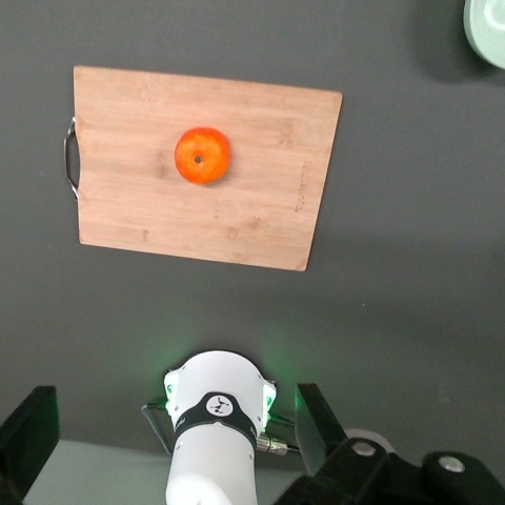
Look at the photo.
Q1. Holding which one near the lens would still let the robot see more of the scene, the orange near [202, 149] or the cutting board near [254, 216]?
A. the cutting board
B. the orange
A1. B

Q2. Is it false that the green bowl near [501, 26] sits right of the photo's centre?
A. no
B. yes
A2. A

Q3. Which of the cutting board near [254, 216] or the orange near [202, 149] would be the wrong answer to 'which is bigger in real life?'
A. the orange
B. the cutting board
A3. A

